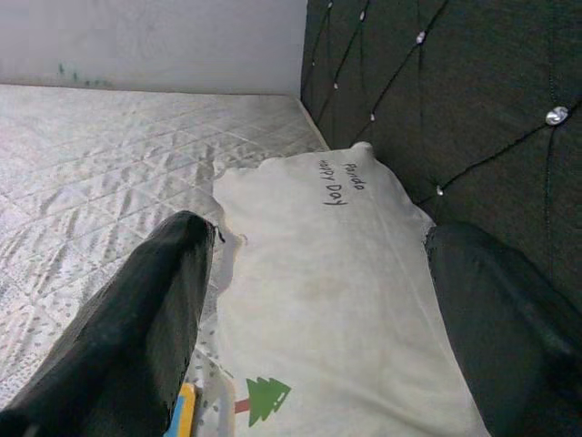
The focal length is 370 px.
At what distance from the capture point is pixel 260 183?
24.35 inches

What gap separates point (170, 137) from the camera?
1031 millimetres

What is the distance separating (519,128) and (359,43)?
51.5cm

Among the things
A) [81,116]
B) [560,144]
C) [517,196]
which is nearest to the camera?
[560,144]

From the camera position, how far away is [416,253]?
1.420 ft

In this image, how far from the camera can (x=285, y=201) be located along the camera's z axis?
1.758 ft

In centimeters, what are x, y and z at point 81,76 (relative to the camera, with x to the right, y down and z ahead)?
(-74.3, -48.6, 129.4)

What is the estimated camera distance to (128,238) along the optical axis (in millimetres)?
667

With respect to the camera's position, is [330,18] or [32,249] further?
[330,18]

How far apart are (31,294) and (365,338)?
0.495 metres

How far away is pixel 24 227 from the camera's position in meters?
0.664

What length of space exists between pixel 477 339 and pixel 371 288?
311 mm

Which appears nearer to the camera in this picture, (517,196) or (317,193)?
(517,196)

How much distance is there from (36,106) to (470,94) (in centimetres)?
121.0

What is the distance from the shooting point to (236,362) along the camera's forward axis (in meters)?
0.380

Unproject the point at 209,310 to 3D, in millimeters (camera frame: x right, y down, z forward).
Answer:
(-125, 145, 560)

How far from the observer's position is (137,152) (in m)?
0.938

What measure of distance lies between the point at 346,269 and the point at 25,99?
1248 millimetres

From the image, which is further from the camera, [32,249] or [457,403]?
[32,249]

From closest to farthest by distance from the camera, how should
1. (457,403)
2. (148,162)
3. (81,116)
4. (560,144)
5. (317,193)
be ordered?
1. (457,403)
2. (560,144)
3. (317,193)
4. (148,162)
5. (81,116)

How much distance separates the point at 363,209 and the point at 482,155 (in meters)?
0.158

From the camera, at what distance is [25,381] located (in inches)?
17.26

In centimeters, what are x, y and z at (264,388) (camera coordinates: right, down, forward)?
(-2.6, 16.1, 34.3)
